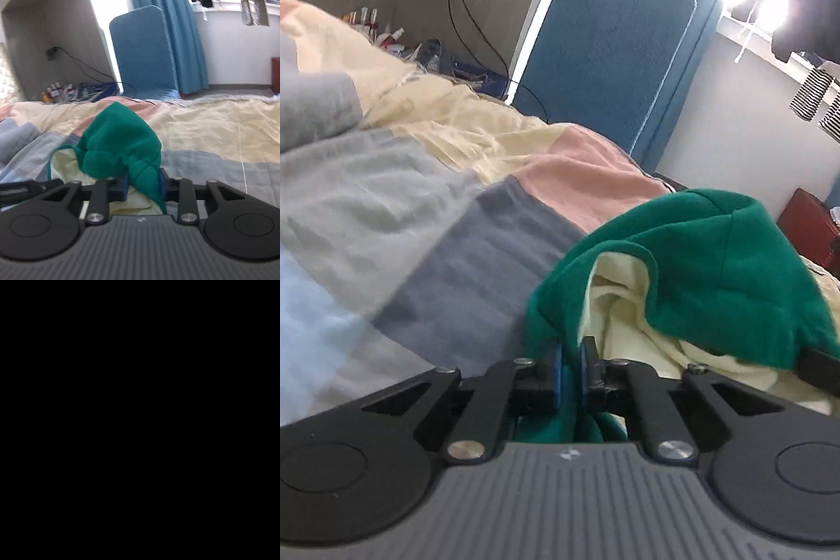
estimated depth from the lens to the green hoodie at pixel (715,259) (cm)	18.0
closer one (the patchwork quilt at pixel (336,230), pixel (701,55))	patchwork quilt at pixel (336,230)
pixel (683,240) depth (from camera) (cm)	18.5
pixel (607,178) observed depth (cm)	34.4
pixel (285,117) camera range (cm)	20.6
